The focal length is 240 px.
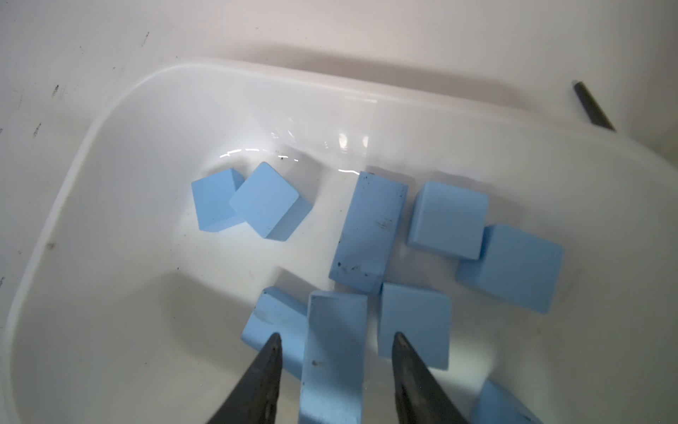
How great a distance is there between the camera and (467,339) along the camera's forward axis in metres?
0.131

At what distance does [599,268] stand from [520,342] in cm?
5.2

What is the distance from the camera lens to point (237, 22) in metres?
0.194

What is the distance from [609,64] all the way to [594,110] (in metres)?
0.033

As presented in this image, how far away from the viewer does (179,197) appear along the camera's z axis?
0.158 m

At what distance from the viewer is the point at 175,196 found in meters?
0.155

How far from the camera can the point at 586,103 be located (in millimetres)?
145

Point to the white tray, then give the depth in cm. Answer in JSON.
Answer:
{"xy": [147, 147], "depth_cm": 13.0}

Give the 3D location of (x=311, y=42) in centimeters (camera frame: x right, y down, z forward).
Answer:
(-1.9, -11.8, 18.1)

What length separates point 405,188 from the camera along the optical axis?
0.440ft

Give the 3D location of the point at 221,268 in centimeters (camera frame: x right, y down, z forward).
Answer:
(-7.6, 3.6, 15.7)

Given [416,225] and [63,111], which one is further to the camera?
[63,111]

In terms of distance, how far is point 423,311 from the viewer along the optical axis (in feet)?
0.358

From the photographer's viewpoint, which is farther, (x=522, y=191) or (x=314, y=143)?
(x=314, y=143)

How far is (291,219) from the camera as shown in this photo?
5.46 inches

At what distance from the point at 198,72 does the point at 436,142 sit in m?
0.115

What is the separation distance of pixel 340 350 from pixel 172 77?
145 millimetres
